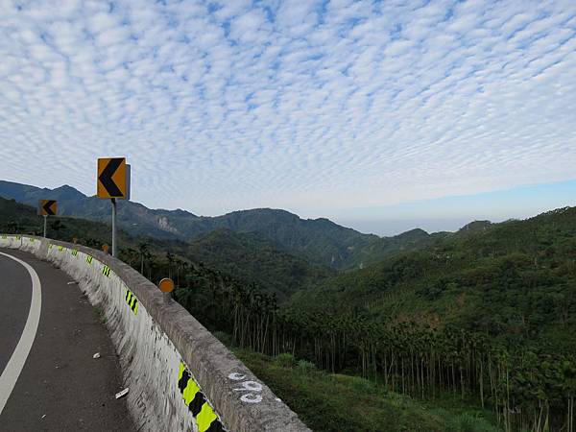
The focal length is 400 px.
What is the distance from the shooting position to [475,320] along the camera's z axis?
77.5 m

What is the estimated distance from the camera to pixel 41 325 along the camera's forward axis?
7.20 metres

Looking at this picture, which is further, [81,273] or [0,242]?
[0,242]

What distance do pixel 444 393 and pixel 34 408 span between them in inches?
2092

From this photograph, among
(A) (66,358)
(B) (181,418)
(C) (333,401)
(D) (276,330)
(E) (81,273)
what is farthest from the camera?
(D) (276,330)

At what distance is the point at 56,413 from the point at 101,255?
653cm

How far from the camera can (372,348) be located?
169ft

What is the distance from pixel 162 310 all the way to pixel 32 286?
892 cm

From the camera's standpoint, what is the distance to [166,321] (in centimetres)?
385

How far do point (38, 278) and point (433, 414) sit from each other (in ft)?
50.2

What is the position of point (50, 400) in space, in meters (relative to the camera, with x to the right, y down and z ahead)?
(-2.61, 2.03, 4.34)

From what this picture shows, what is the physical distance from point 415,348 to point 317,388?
147ft

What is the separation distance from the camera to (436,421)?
13164mm

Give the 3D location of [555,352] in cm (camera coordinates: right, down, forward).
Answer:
(3872, 1981, 5725)

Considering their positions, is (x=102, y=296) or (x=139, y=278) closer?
(x=139, y=278)

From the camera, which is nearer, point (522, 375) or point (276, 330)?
point (522, 375)

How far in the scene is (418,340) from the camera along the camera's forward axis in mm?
51938

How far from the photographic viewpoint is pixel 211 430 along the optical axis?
2.28 metres

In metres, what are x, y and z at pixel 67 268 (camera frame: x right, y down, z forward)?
(-7.55, 1.79, 13.54)

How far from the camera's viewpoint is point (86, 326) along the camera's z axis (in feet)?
23.4

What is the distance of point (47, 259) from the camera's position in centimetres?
1694

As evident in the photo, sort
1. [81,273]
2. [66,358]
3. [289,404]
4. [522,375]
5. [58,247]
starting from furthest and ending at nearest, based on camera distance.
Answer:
[522,375]
[58,247]
[81,273]
[289,404]
[66,358]

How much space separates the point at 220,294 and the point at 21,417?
108 feet
